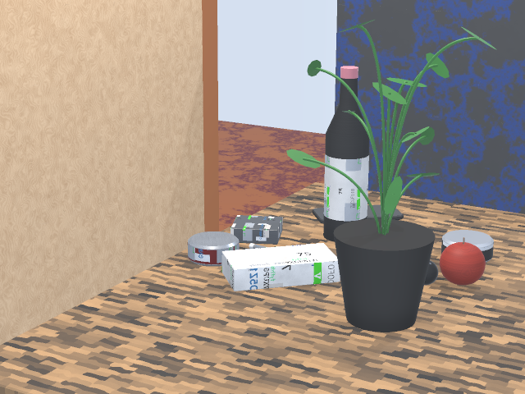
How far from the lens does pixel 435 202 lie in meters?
2.090

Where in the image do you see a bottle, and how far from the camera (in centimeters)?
(346,158), 180.8 centimeters

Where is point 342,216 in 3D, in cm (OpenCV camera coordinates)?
(13.8, 3.3, 183.8)

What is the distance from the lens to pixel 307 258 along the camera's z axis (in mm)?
1663

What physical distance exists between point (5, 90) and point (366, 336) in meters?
0.752

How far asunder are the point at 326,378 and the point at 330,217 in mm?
545

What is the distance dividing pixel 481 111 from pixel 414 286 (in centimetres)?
75.6

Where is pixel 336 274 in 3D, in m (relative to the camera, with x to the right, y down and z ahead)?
(0.116, 0.121, 1.664)

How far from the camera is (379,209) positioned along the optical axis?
201.3 cm

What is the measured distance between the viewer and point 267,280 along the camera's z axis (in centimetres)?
163.7

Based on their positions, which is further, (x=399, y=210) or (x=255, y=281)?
(x=399, y=210)

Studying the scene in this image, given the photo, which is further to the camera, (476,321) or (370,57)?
(370,57)

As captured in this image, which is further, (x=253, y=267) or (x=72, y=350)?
(x=253, y=267)

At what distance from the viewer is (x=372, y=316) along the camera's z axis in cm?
147.5

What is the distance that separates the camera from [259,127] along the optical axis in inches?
276.34

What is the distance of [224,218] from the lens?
5109 millimetres

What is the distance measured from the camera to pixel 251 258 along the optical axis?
65.57 inches

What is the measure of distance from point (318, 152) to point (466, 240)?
464.0 cm
